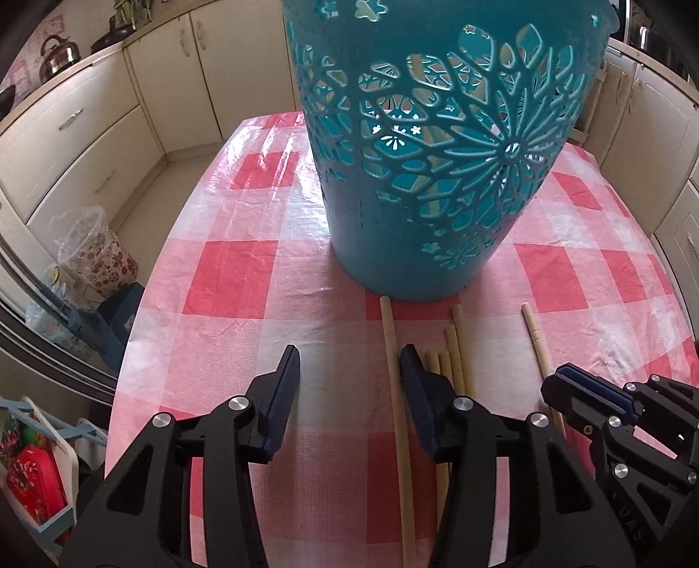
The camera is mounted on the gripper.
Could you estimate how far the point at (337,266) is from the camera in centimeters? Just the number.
15.8

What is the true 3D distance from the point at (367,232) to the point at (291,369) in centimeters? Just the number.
6.4

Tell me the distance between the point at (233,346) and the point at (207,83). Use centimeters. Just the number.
116.8

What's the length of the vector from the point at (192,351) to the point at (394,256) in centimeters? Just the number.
11.6

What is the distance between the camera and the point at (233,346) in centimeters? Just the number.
13.0

